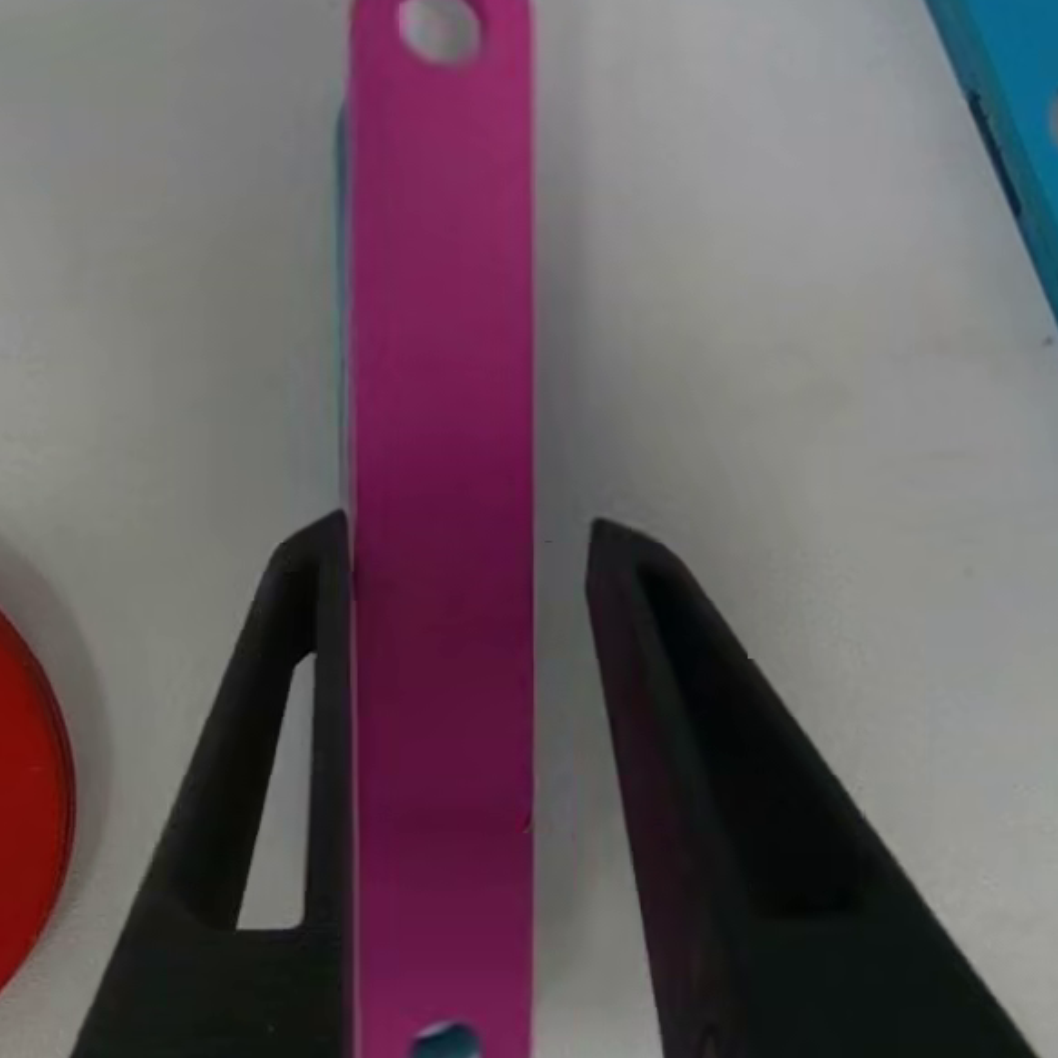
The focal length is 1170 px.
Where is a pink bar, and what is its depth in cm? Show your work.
Pixel: (443, 158)
Opposite edges: (354, 546), (532, 546)
Span in pixels = 532 − 354 = 178 px
True span ≈ 1.9 cm
Depth = focal length × true span / span in pixels = 1170 × 1.9 / 178 = 12.5 cm
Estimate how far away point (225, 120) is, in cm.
14.1
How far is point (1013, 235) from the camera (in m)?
0.150
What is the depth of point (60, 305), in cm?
14.0
